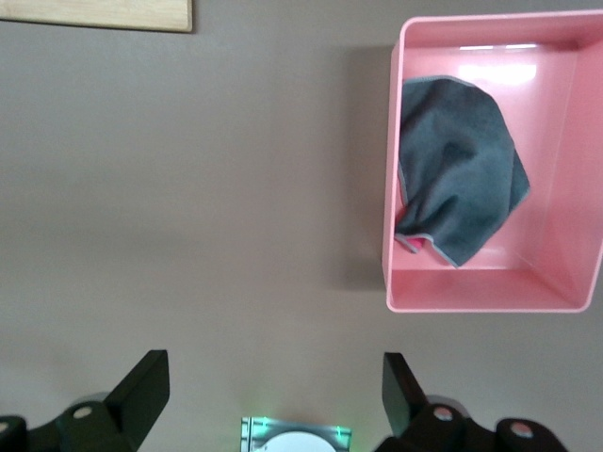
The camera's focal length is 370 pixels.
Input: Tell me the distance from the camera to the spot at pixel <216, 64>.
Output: 45.9 centimetres
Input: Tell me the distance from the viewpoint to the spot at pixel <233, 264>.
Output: 54.7 centimetres
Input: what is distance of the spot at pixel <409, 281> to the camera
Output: 50.6 centimetres
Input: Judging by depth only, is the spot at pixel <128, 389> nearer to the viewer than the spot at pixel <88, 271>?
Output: yes
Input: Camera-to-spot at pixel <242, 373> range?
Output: 61.2 centimetres
